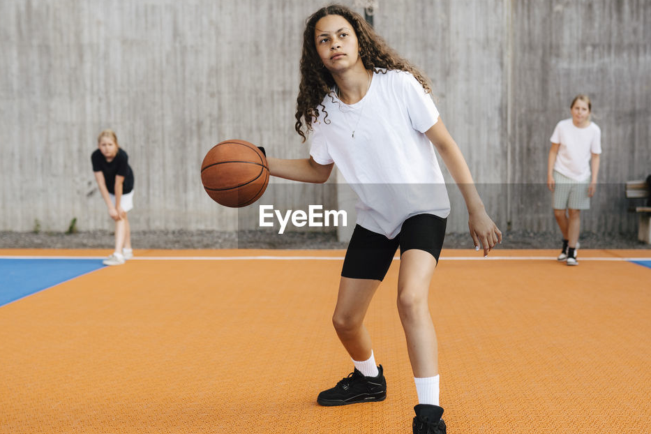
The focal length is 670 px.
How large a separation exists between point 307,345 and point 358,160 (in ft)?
5.55

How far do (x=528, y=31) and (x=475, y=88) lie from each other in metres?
1.11

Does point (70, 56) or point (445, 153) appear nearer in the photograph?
point (445, 153)

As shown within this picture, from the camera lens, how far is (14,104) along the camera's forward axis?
10.2 metres

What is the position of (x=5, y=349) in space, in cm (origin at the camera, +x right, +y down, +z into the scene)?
(-183, 76, 401)

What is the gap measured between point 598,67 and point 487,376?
7293mm

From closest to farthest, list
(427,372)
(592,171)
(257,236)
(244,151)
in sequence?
(427,372)
(244,151)
(592,171)
(257,236)

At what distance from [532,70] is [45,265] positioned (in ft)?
22.1

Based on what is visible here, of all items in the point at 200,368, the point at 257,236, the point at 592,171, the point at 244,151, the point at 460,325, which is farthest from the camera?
the point at 257,236

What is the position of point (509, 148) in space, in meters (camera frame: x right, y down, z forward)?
(2.62, -0.98, 9.46)

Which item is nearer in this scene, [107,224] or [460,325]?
[460,325]

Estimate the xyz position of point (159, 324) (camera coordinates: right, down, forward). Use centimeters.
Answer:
(-110, 72, 458)

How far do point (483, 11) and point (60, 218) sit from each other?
6.85 meters

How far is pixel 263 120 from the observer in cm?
983

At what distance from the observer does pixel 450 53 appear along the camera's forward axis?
944 cm

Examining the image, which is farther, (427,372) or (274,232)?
(274,232)

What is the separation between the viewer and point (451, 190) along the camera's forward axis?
9870mm

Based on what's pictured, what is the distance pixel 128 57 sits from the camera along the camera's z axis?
9.99 m

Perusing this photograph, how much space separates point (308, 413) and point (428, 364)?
2.35 ft

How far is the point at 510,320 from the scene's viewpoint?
4.48 m

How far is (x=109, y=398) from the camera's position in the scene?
3.14 meters

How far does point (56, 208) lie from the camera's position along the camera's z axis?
10.2 m

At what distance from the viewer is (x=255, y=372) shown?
349 cm
